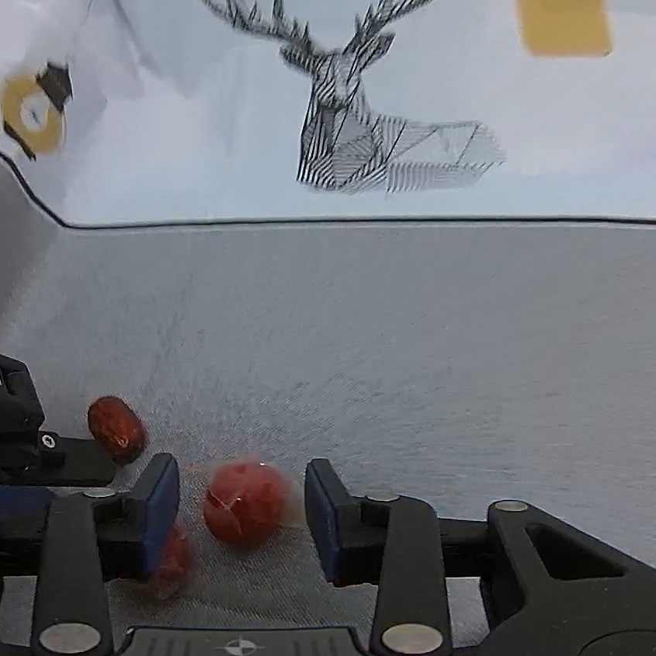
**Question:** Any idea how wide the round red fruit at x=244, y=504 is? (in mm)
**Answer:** about 29 millimeters

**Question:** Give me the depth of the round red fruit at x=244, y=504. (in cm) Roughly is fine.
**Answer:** about 19 centimeters

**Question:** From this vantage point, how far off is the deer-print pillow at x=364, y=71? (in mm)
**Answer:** about 343 millimeters

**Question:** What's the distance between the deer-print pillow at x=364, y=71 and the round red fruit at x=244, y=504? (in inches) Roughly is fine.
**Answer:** about 11 inches

